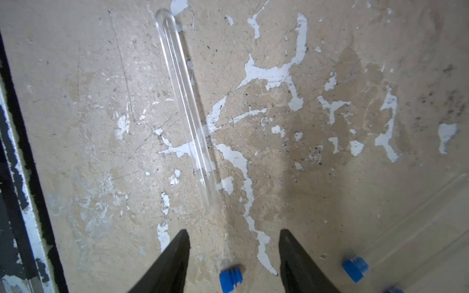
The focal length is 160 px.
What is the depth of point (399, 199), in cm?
17.2
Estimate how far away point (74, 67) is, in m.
0.124
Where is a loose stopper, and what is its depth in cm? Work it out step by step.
Position in the image: (230, 277)
Opposite edges: (220, 282), (242, 276)
Apparent size = √((242 - 220)² + (282 - 276)²) = 23 px
Actual size ≈ 2.1 cm
Distance = focal length · actual size / apparent size = 160 · 2.1 / 23 = 14.6 cm
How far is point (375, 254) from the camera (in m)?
0.180
